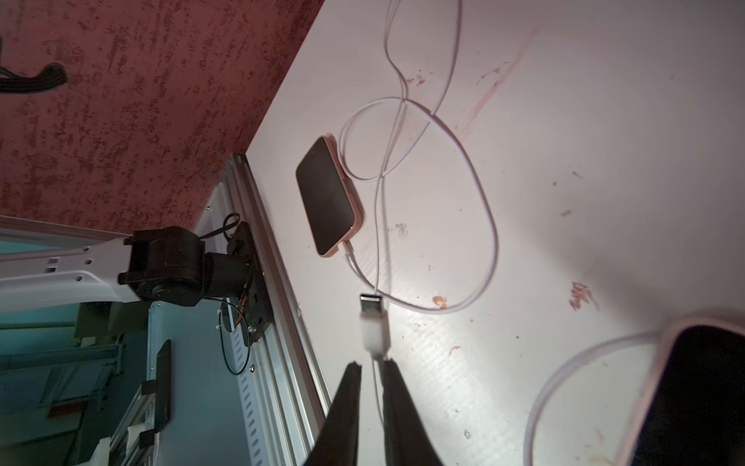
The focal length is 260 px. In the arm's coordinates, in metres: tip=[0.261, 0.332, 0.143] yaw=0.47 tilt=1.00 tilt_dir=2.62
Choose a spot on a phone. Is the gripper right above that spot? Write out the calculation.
Phone: at (327, 190)
Where the gripper would land: (484, 350)
Error right in the image ≈ -0.164 m
Error up in the image ≈ 0.163 m
Image right, in the arm's axes = (cos(yaw), sin(yaw)) = (cos(0.47), sin(0.47)) = (0.892, 0.453)
Image up, in the arm's axes = (-sin(yaw), cos(yaw)) = (-0.453, 0.892)
Move = error right × image right + error up × image up = -0.164 × (0.892, 0.453) + 0.163 × (-0.453, 0.892) = (-0.220, 0.071) m
Target = tip + move = (0.261, 0.332) + (-0.220, 0.071) = (0.041, 0.403) m
Distance to move = √((-0.220)² + 0.071²) = 0.231 m
Lined up (within 0.02 m)? 0.231 ≥ 0.02, so no
